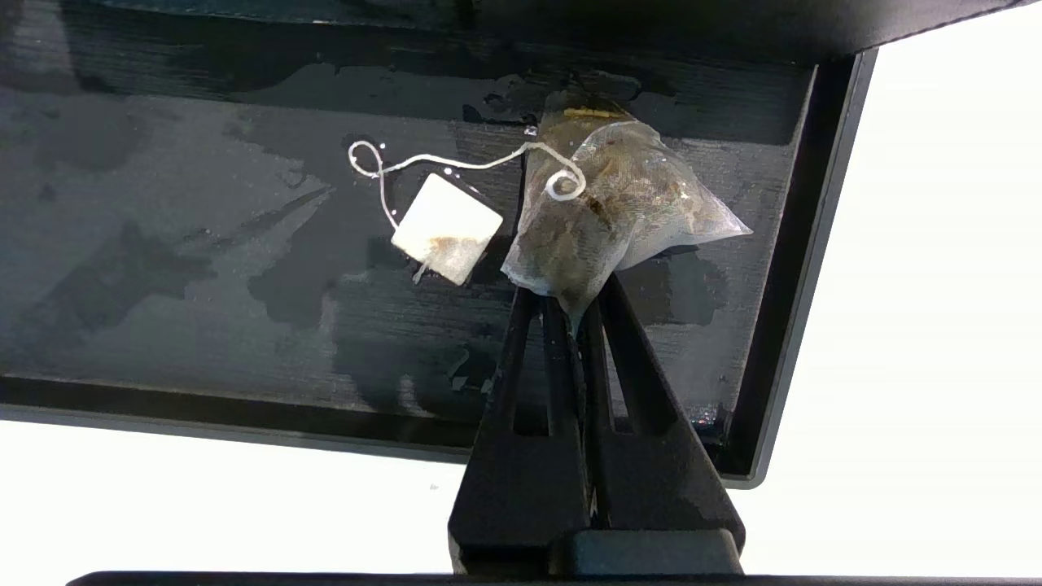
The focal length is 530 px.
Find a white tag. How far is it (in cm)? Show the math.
Position in the image: (450, 225)
Endpoints: (410, 206), (482, 252)
Apparent size = √((482 - 410)² + (252 - 206)²) = 85 px
True size ≈ 2.1 cm
Distance = focal length × true size / apparent size = 530 × 2.1 / 85 = 13.1 cm
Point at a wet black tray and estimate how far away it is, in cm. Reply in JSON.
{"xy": [218, 314], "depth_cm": 14.0}
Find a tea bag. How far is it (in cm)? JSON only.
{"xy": [645, 208], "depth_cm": 10.2}
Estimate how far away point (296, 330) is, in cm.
14.1
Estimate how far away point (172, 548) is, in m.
0.166
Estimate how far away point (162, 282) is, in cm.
13.7
